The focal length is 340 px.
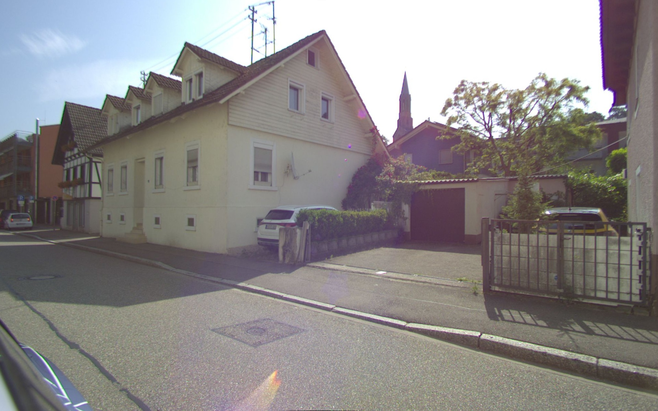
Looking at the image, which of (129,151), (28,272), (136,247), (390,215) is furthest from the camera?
(129,151)

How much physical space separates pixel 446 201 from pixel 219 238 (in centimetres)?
889

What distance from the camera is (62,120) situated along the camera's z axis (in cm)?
2585

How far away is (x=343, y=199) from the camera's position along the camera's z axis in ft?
53.8

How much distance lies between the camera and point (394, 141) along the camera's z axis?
3098cm

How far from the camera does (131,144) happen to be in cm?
1740

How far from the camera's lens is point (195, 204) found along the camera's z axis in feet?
42.5

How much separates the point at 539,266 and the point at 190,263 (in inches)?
354

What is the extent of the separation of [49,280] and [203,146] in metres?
6.45

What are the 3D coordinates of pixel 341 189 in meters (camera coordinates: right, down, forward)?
(0.81, -0.66, 16.25)

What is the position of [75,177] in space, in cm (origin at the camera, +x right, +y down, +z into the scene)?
(-1889, -195, 2599)

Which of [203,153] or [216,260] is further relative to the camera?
[203,153]

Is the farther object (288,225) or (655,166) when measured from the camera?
(288,225)

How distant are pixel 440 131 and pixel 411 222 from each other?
17.0 m

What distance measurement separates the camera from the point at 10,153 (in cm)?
4573

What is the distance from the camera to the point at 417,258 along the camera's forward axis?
10.1 meters

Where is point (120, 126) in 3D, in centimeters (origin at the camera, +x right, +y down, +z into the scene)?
(-1120, -418, 1879)

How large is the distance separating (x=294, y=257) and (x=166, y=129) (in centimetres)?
925

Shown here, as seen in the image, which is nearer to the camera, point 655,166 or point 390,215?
point 655,166

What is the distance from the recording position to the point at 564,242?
5.55 meters

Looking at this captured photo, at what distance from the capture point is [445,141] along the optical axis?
2873 cm

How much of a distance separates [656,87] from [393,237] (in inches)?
369

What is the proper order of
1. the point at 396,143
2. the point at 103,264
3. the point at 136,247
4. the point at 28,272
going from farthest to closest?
the point at 396,143 > the point at 136,247 > the point at 103,264 > the point at 28,272
